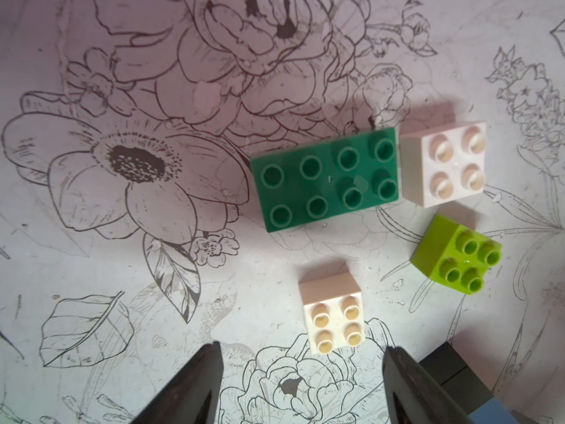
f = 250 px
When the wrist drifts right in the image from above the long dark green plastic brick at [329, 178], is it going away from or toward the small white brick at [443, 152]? Toward.
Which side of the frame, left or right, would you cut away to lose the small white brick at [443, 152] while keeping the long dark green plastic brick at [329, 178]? Right.
